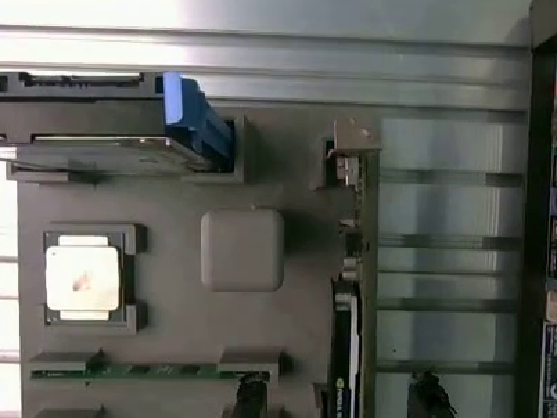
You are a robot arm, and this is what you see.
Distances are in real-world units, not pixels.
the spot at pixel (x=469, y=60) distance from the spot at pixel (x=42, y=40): 26 cm
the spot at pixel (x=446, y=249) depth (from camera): 33 cm
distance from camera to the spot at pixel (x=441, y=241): 33 cm
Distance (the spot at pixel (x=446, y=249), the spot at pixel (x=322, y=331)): 9 cm
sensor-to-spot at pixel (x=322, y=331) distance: 33 cm
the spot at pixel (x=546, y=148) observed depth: 31 cm
